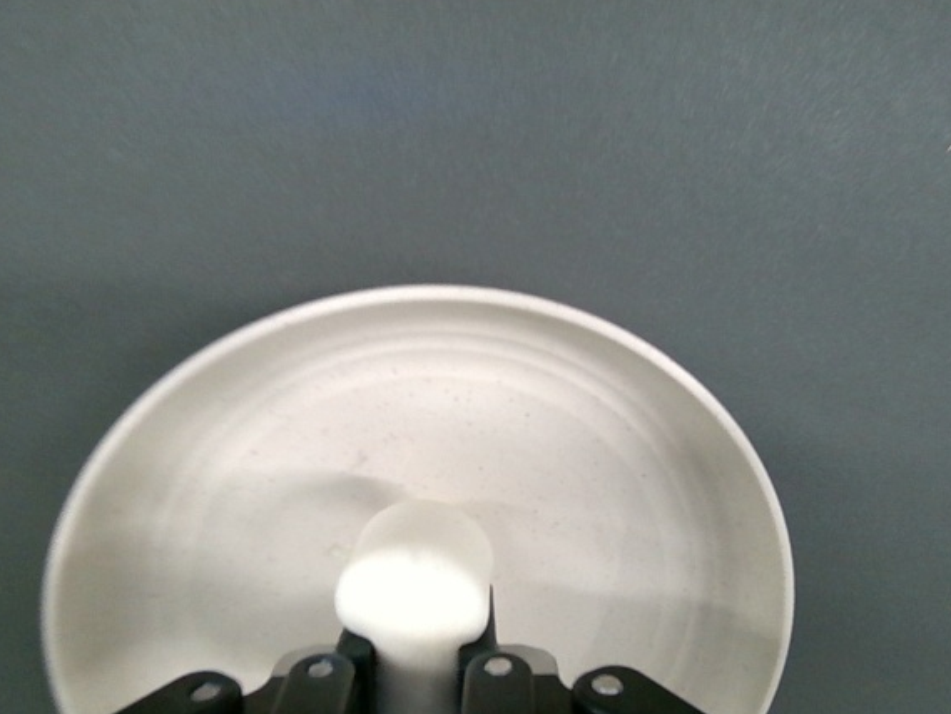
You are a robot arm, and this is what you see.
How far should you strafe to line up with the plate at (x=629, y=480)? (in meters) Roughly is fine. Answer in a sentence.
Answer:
Laterally, the plate at (x=629, y=480) lies away from the gripper tips by 0.06 m right.
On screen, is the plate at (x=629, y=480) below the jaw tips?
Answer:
No.
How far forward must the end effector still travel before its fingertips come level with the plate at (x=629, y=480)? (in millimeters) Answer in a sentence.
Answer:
Looking down the gripper's axis, the fingertips are behind the plate at (x=629, y=480) by 23 mm.
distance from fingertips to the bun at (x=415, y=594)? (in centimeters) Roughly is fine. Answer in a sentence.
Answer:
From the end effector fingertips to the bun at (x=415, y=594) it is 4 cm.
